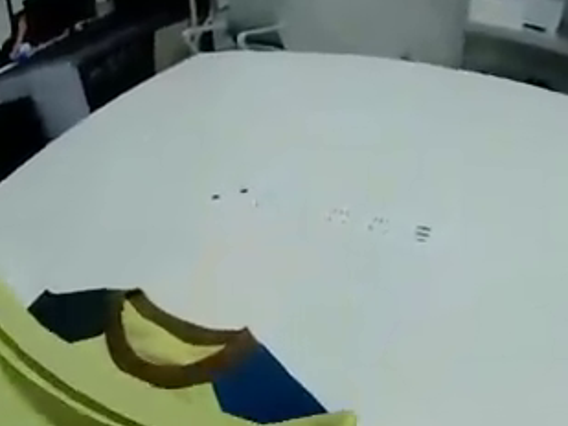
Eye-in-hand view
**How much is the distance from the garment @ (x=175, y=342) to the table @ (x=517, y=274)?
A) 13.5 cm B) 20.1 cm C) 30.1 cm D) 44.9 cm**
C

**Is the garment @ (x=175, y=342) less than 19 cm out from the lens?
A) No B) Yes**
A

**How far does pixel (x=296, y=392) sit from pixel (x=370, y=307)?
A) 9.4 cm B) 4.7 cm**
A

**Please tell me the depth of the table @ (x=517, y=274) as seen from the camera.
A) 8.4 cm B) 30.2 cm C) 4.4 cm D) 15.9 cm**
B

**Estimate, in the real 3D scene, the distance from pixel (x=65, y=125) to pixel (x=423, y=281).
A) 78.8 cm B) 233.3 cm C) 135.6 cm D) 45.8 cm**
B

**Please compare pixel (x=269, y=368) and pixel (x=65, y=125) and say which is nearer to the camera.
A) pixel (x=269, y=368) B) pixel (x=65, y=125)**
A

**Tell me the distance from the camera to pixel (x=370, y=307).
A) 29.5 cm B) 15.7 cm**
A

**What depth would a depth sensor at the camera report for pixel (x=285, y=41)?
A) 200.3 cm B) 424.4 cm**
A

